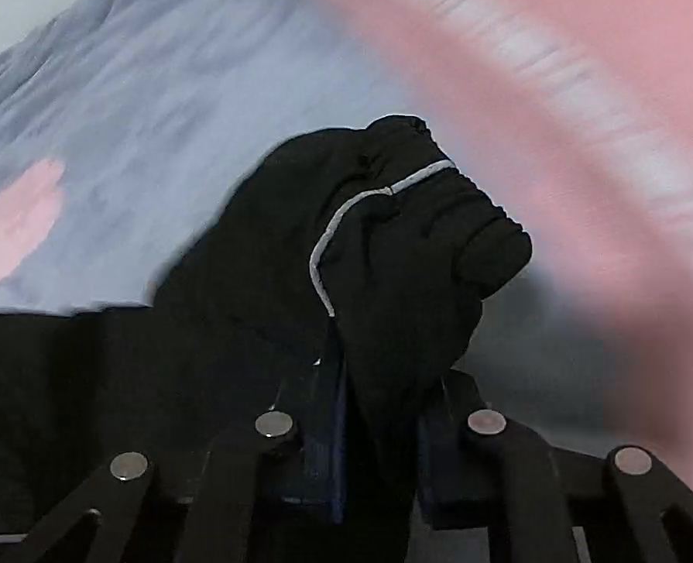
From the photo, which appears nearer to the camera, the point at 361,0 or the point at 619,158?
the point at 619,158

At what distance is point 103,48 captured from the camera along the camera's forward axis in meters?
0.468

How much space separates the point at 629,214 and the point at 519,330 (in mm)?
68

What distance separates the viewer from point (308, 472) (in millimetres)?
75

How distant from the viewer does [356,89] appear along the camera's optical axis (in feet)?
0.955

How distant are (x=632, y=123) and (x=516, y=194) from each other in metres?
0.067

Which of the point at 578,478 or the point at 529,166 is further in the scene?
the point at 529,166

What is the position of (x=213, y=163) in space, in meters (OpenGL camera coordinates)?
(-0.089, 0.076, -0.300)

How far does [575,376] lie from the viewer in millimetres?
165

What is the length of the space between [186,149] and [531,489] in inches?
12.40

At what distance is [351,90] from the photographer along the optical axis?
0.293m

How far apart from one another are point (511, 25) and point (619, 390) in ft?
0.607

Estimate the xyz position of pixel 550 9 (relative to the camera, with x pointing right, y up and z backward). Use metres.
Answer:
(0.100, 0.130, -0.188)

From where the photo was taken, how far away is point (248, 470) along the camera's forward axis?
71 millimetres

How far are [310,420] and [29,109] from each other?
57.5 centimetres

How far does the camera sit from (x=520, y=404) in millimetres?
168

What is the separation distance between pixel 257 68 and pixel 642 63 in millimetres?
284

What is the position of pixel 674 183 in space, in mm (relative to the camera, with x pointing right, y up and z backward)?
(129, 34, -152)

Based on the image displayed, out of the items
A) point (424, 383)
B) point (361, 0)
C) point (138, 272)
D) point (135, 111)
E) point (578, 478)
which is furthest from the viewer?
point (135, 111)

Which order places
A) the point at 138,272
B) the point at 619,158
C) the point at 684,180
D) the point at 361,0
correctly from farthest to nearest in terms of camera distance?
the point at 361,0 → the point at 138,272 → the point at 619,158 → the point at 684,180

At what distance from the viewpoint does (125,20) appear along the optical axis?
485mm

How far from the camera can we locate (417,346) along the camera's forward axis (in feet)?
0.321

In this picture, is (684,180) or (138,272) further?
(138,272)
